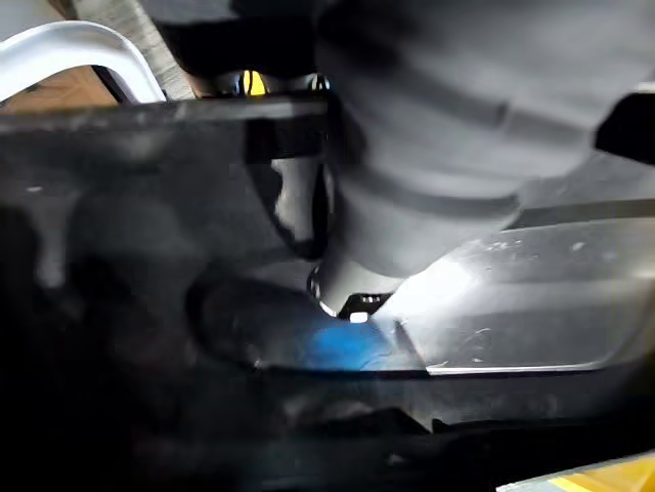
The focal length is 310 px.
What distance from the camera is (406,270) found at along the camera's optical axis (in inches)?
3.09

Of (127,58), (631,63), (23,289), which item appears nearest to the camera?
(631,63)

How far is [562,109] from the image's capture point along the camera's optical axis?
0.147 feet

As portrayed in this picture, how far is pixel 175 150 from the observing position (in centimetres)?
9.5

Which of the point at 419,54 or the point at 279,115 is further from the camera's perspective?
the point at 279,115

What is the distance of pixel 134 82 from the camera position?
0.283 meters

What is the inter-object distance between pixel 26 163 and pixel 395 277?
0.122 m

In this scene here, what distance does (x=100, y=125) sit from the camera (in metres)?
0.090

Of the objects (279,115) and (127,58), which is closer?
(279,115)

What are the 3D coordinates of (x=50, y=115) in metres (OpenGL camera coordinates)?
(-0.084, 0.041, -0.090)

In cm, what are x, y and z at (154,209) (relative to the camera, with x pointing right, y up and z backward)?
(-7.7, 1.9, -13.1)

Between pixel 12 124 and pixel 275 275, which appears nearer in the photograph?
pixel 12 124

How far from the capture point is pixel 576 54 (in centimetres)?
3.9

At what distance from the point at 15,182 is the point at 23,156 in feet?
0.050

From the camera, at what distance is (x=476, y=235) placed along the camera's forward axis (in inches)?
2.53

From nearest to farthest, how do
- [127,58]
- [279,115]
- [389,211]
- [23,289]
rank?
[389,211] < [279,115] < [23,289] < [127,58]

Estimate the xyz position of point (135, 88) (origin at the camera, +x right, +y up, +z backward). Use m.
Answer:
(-0.186, 0.152, -0.286)

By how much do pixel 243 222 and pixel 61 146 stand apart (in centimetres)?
6.1

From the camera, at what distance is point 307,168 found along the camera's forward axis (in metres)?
0.111

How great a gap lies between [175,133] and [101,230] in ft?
0.260

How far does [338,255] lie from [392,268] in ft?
0.049

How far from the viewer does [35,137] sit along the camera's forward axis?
92mm

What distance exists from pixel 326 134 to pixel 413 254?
3.2cm
